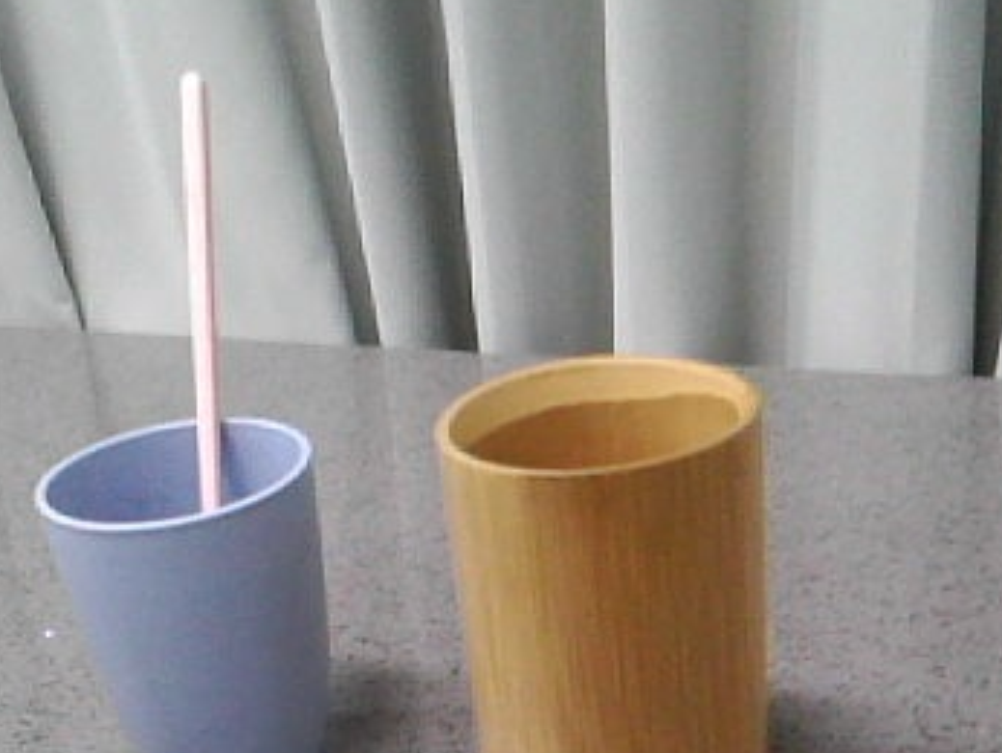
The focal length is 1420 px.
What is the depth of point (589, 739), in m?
0.356
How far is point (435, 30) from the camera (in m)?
0.783
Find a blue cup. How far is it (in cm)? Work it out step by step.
Location: (198, 609)
Edges: (86, 628), (322, 605)
Span in the image = √((322 - 86)² + (628 - 605)²) = 237 px
Physical span ≈ 6.7 cm
Depth = focal length · physical span / span in the image = 1420 · 6.7 / 237 = 40.1 cm
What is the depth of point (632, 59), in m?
0.703
